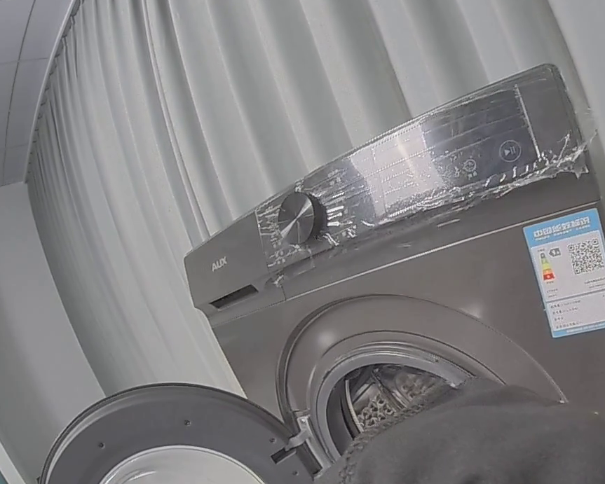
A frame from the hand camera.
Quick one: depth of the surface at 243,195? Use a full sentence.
Relative to the camera, the surface at 243,195 sits at a depth of 128.3 cm.
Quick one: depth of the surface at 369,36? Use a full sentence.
Relative to the camera, the surface at 369,36 sits at a depth of 92.4 cm.
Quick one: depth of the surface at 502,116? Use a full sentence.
Relative to the camera, the surface at 502,116 sits at a depth of 27.5 cm.
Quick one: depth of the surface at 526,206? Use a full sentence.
Relative to the camera, the surface at 526,206 sits at a depth of 27.2 cm.
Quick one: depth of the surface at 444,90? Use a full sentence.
Relative to the camera, the surface at 444,90 sits at a depth of 76.0 cm.
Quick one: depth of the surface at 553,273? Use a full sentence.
Relative to the camera, the surface at 553,273 sits at a depth of 26.4 cm.
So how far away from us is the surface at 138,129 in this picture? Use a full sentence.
The z-distance from the camera to the surface at 138,129 is 172.3 cm.
